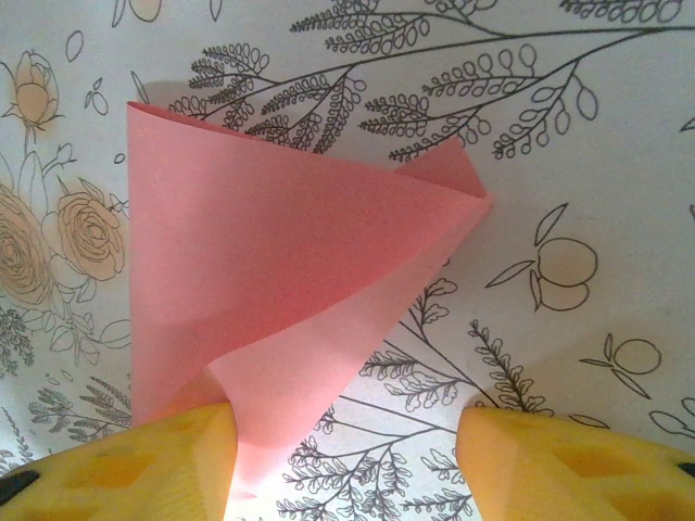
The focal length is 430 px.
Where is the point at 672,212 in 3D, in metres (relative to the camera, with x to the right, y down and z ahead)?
(0.049, -0.007, 0.064)

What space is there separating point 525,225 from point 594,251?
0.012 metres

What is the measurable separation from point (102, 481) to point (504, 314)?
0.073 metres

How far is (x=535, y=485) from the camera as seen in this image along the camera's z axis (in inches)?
2.56

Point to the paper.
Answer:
(273, 272)

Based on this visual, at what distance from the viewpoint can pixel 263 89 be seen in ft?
0.278

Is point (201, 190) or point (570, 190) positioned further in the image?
point (201, 190)

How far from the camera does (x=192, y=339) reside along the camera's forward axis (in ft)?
0.361

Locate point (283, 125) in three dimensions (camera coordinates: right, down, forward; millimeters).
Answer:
(-13, -27, 85)

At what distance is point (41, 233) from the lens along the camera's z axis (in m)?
0.128

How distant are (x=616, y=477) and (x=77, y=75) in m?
0.137

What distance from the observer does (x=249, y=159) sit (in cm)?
8.7

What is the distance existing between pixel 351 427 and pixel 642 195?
7.8cm

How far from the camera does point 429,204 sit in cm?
7.7

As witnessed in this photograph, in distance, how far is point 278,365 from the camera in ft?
0.331

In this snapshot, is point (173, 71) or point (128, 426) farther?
point (128, 426)

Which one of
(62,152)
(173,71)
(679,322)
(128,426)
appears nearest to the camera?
(679,322)

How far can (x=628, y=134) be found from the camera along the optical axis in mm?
63
